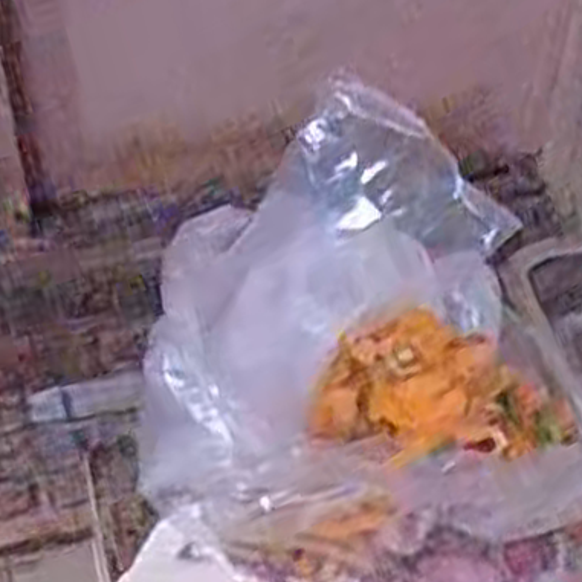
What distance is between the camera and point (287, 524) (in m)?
0.57

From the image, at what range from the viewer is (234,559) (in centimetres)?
58.4

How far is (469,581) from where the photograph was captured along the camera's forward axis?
1.870ft

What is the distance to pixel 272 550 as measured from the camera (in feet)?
1.89

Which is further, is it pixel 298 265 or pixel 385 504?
pixel 298 265

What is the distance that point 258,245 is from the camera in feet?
2.03

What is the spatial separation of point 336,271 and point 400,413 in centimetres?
10.5

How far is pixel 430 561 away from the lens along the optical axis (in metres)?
0.57

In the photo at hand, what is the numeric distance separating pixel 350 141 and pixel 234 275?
95mm

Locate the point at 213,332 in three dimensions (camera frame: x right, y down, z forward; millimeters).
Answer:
(-41, 22, 607)

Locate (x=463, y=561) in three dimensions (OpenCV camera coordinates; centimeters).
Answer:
(8.6, 13.6, 56.6)

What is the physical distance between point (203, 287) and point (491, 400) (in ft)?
0.54

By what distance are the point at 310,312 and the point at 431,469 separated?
0.372ft

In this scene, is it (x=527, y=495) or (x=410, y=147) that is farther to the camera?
(x=410, y=147)

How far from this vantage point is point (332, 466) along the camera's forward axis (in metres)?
0.55

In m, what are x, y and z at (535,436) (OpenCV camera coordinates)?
(0.121, 0.072, 0.559)

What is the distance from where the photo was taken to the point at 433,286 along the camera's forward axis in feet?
2.00

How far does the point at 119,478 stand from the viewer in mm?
659

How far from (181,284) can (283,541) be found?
14.4cm

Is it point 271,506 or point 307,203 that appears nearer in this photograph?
point 271,506
